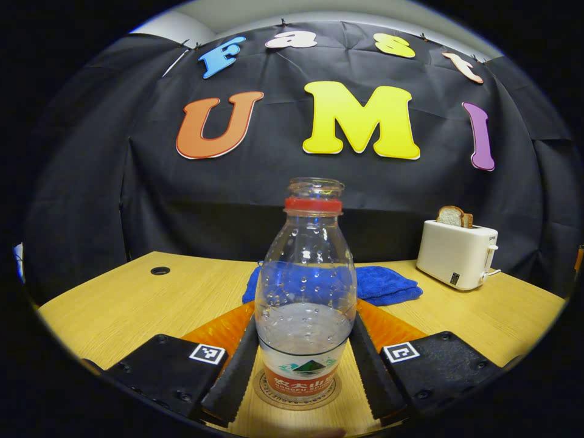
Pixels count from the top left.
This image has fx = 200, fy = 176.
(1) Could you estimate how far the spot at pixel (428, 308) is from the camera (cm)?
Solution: Somewhere near 24.2 centimeters.
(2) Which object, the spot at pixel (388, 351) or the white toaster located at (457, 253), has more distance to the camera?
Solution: My answer is the white toaster located at (457, 253).
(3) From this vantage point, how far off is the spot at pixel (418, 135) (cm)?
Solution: Approximately 43.5 centimeters.
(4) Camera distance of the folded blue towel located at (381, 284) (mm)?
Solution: Estimated at 310 millimeters.
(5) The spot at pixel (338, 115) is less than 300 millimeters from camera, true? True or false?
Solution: False.
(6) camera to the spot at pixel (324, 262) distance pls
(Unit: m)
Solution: Somewhere near 0.092 meters.
